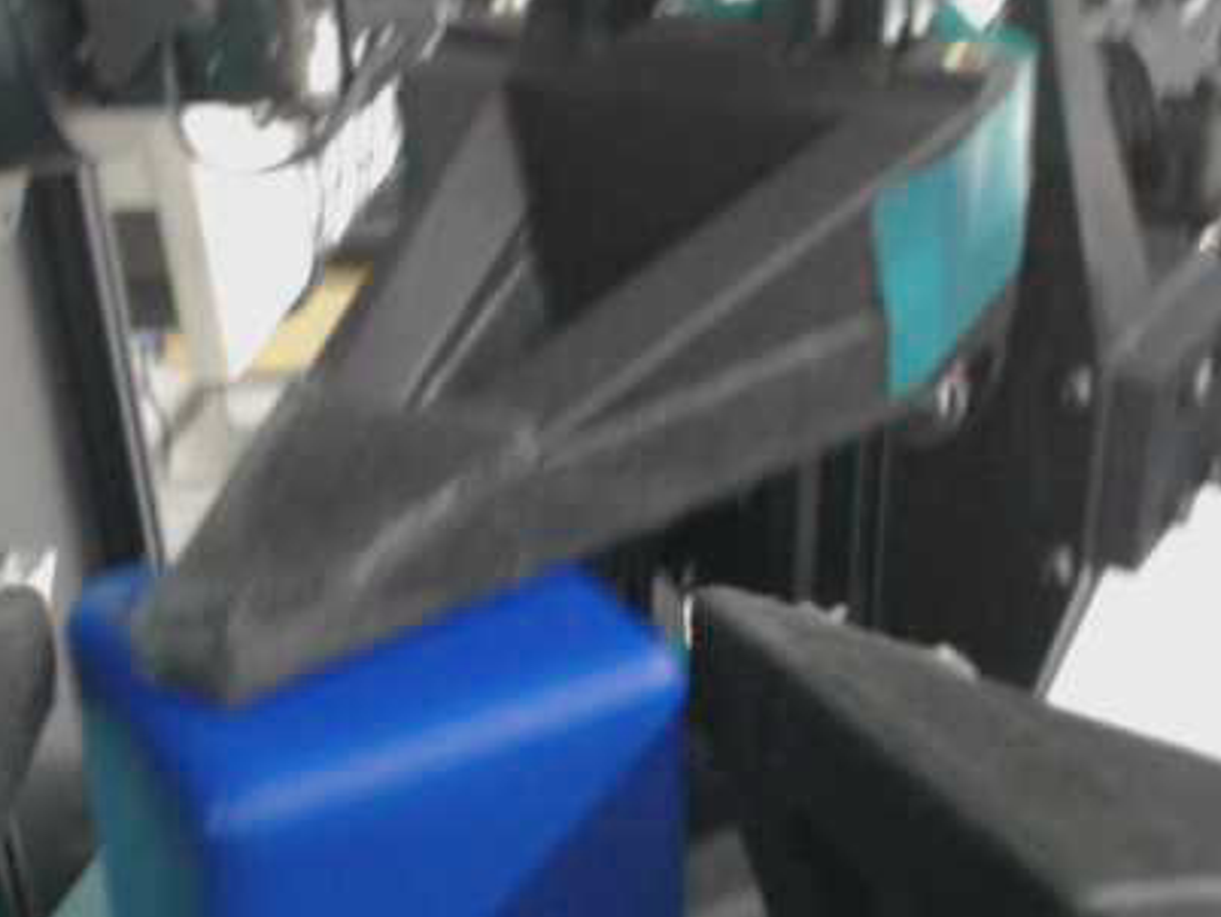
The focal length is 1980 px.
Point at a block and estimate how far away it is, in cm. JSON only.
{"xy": [393, 866], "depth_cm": 14.3}
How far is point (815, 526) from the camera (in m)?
0.220
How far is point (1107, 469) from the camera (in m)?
0.209
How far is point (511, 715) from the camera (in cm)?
14.5
